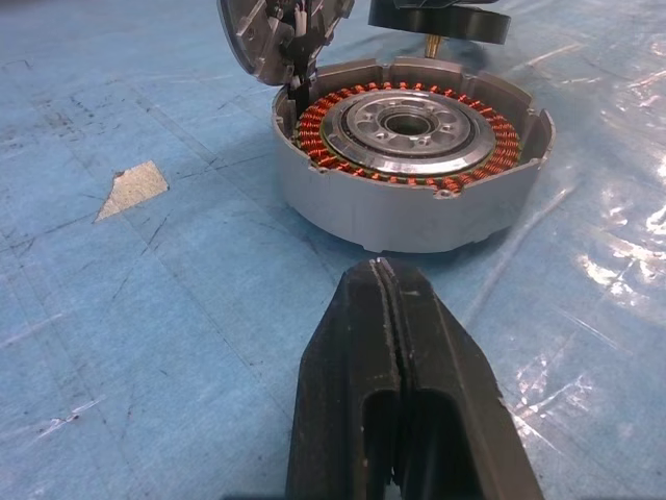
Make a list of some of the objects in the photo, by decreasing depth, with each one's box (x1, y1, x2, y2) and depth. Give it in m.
- black round plastic part: [368, 0, 511, 45], 0.217 m
- gray electric motor: [220, 0, 555, 253], 0.133 m

